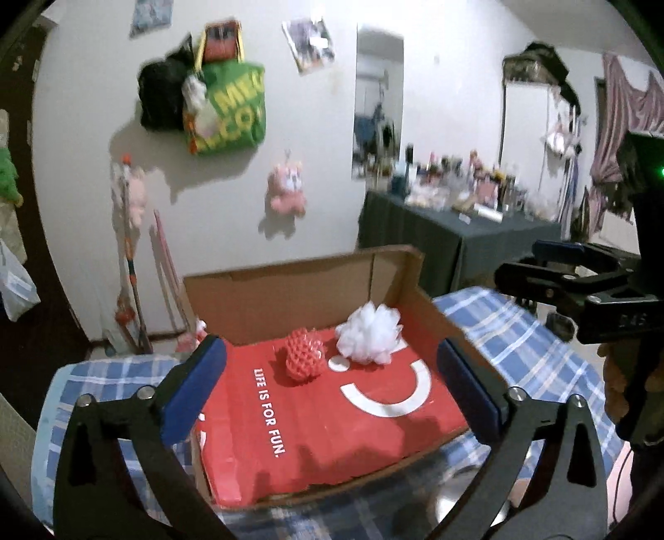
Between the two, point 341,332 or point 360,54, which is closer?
point 341,332

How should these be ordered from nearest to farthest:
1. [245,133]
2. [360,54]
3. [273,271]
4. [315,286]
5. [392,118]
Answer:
[273,271]
[315,286]
[245,133]
[360,54]
[392,118]

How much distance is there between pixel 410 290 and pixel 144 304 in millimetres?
1343

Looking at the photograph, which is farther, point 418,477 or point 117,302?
point 117,302

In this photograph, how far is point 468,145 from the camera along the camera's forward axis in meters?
1.44

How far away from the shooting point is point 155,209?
950 mm

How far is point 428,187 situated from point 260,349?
1050 mm

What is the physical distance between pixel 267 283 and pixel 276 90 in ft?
3.27

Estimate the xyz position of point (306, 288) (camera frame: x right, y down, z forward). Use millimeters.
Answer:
(-35, 34, 377)

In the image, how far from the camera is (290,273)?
0.36m

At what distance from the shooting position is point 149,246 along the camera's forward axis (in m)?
1.01

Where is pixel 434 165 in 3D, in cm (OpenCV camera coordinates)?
(57.3, -54.7, 125.1)

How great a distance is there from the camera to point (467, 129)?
1379 mm

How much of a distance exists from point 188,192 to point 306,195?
564 mm

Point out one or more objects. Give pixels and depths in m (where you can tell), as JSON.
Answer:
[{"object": "blue plaid cloth", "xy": [518, 332], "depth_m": 0.401}, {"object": "open cardboard box", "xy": [290, 291], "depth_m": 0.370}, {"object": "white mesh pouf", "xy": [369, 339]}, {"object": "red knobbly ball", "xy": [303, 359], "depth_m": 0.311}]

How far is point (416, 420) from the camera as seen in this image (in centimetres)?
27.3

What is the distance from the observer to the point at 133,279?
866mm

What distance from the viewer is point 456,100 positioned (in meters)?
1.25
